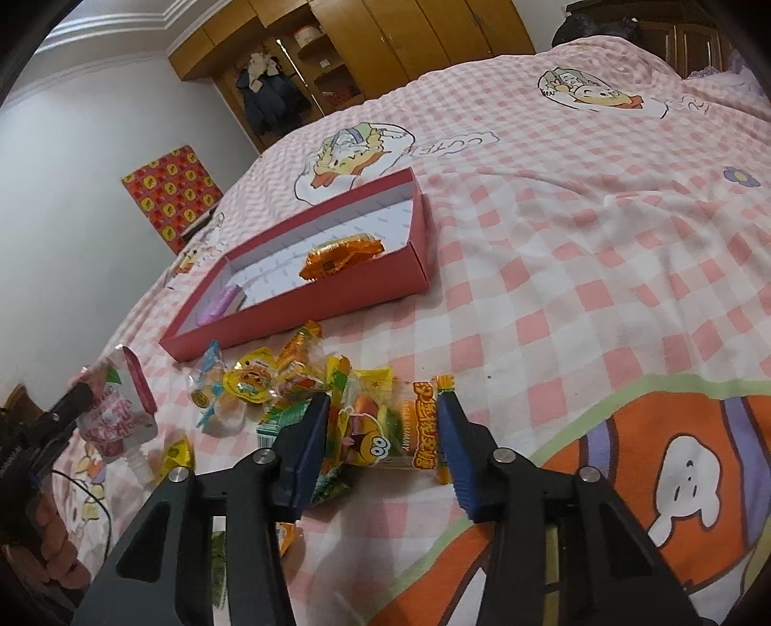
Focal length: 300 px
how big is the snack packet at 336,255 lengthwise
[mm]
47 millimeters
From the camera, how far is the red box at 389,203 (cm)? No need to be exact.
30 centimeters
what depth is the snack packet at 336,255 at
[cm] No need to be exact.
16 centimeters
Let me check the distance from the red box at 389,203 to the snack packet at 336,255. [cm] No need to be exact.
17 centimeters
